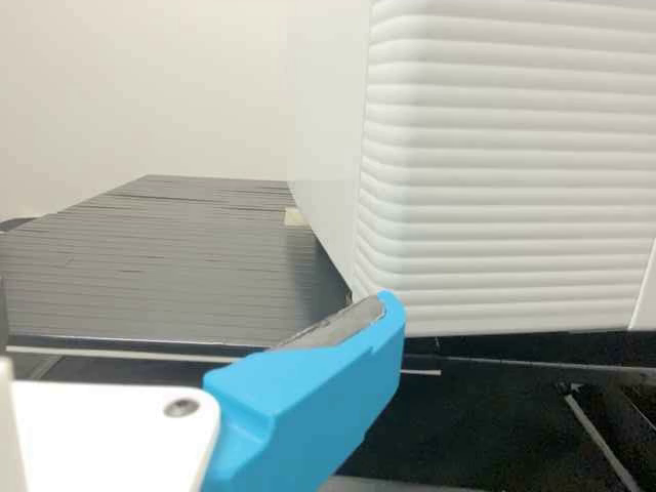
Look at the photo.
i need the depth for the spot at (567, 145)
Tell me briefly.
Maybe 180 millimeters.
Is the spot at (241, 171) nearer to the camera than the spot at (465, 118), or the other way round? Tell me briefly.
Going with the spot at (465, 118).
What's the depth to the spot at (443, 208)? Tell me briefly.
Around 185 millimeters.
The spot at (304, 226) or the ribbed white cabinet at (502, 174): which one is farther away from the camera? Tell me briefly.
I think the spot at (304, 226).
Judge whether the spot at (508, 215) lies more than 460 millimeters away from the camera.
No
